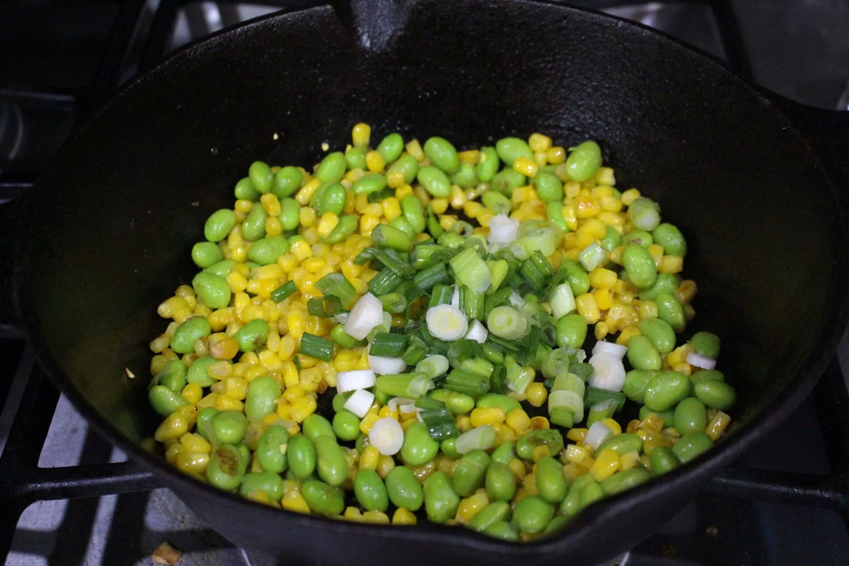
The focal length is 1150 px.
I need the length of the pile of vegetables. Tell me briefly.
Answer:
Best guess, 19.0 cm.
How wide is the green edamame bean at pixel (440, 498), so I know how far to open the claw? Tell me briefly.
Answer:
Something like 1.0 cm.
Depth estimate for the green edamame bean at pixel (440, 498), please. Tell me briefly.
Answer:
Maybe 34.9 cm.
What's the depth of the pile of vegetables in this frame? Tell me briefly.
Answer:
38.2 cm or so.
